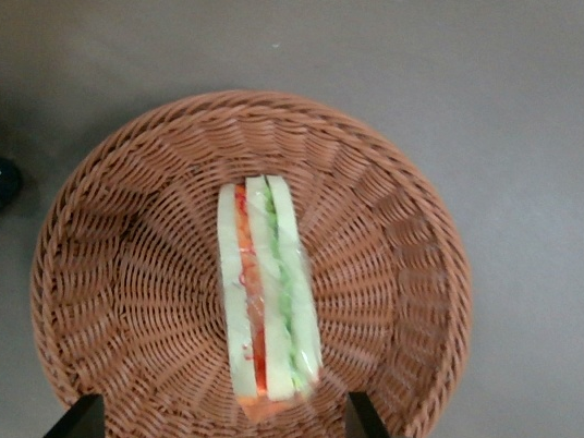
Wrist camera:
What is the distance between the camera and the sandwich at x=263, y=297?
235 millimetres
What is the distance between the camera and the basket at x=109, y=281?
316 millimetres
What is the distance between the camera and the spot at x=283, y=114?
259 millimetres
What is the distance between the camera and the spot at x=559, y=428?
346 millimetres
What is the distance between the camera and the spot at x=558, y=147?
315 millimetres
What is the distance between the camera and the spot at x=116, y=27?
305 millimetres
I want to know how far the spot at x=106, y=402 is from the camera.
302 millimetres
